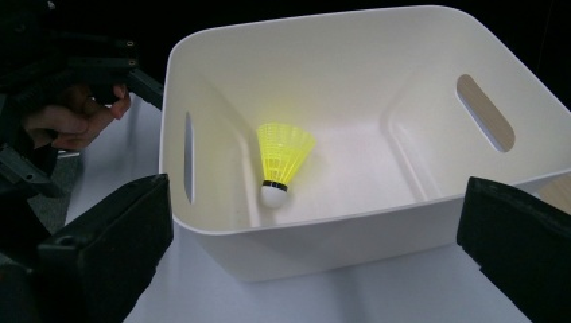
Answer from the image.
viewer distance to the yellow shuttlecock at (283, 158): 0.301 meters.
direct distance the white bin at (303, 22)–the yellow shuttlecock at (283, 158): 0.129 meters.
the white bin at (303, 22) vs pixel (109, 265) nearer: Pixel (109, 265).
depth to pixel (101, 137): 0.366 meters.
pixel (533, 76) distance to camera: 0.209 meters.
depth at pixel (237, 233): 0.143 meters.
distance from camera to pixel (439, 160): 0.314 meters.
